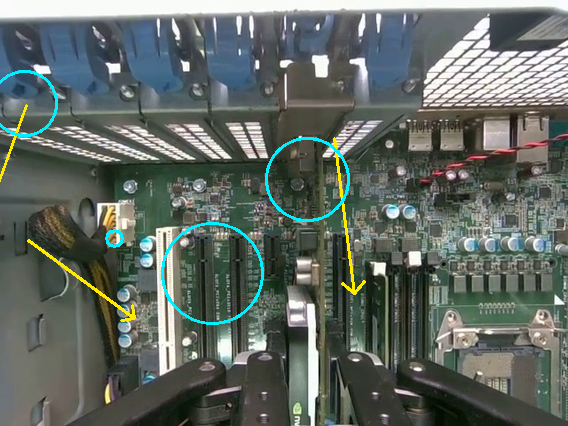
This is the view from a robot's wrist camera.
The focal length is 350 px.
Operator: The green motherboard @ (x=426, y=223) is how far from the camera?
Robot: Maybe 20.9 centimeters.
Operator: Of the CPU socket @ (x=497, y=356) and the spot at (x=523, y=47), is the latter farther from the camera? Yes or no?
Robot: No
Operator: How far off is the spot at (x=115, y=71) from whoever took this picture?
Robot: Roughly 9.7 centimeters from the viewpoint.
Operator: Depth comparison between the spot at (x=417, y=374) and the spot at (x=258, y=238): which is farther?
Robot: The spot at (x=258, y=238), it's more distant.
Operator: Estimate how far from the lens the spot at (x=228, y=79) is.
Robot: Roughly 9.4 centimeters from the viewpoint.
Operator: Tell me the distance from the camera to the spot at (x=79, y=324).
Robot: Its depth is about 18.4 centimeters.
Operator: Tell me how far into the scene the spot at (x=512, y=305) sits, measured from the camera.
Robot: I'd estimate 20.9 centimeters.
